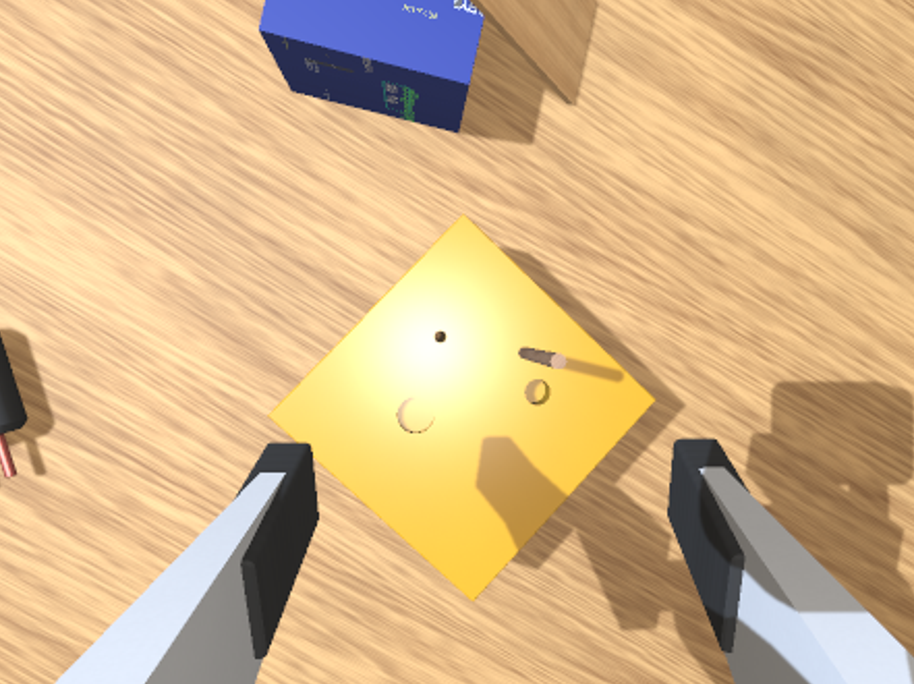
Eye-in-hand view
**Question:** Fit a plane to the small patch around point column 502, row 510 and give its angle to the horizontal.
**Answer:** 0 degrees

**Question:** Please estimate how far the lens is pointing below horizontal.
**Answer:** 87 degrees

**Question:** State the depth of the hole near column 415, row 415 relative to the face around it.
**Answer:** 0.004 m

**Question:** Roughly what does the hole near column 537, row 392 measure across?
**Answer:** 0.010 m

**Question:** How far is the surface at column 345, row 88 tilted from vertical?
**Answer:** 0 degrees

